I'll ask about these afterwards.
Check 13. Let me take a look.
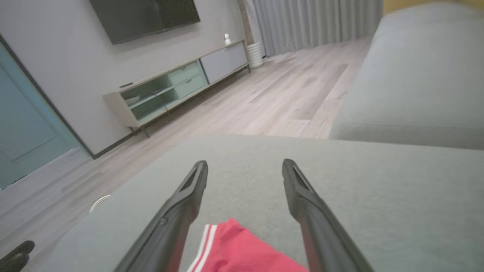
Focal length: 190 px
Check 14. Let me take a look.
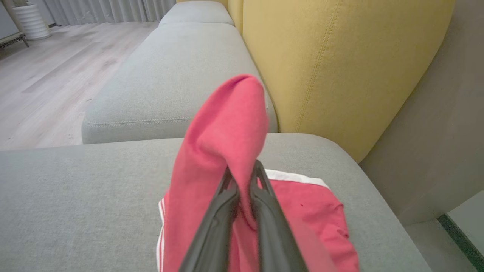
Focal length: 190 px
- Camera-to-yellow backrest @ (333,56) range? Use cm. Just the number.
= 37.5
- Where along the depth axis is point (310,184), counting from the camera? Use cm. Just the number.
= 26.1
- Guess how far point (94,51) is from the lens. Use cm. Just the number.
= 185.5
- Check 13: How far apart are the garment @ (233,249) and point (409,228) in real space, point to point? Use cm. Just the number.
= 18.5
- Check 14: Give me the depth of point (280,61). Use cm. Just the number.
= 54.1
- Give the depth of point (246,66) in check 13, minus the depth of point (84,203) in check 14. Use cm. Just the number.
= 272.2
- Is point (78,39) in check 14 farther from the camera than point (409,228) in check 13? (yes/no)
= Yes
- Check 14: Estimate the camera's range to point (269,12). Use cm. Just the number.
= 63.9
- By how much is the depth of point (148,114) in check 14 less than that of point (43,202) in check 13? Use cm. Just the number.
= 95.8
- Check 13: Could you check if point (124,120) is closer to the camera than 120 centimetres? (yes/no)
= No
